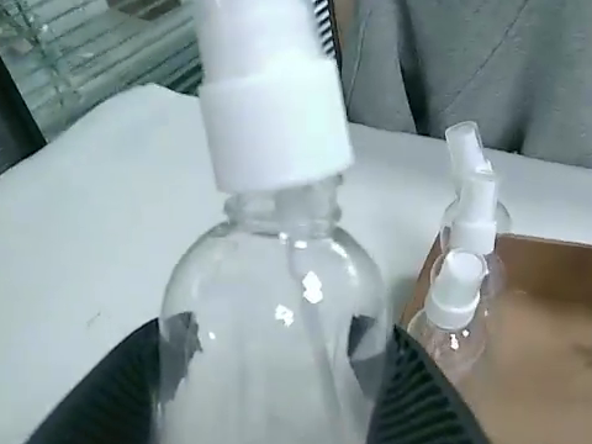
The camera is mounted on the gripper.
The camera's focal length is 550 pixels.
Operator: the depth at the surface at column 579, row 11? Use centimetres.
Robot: 41.3
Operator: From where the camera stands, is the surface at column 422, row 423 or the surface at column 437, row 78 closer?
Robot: surface at column 422, row 423
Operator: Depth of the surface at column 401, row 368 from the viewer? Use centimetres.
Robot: 10.8
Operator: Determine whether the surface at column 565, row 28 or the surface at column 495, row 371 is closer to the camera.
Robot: surface at column 495, row 371
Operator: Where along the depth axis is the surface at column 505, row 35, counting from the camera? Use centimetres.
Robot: 46.0
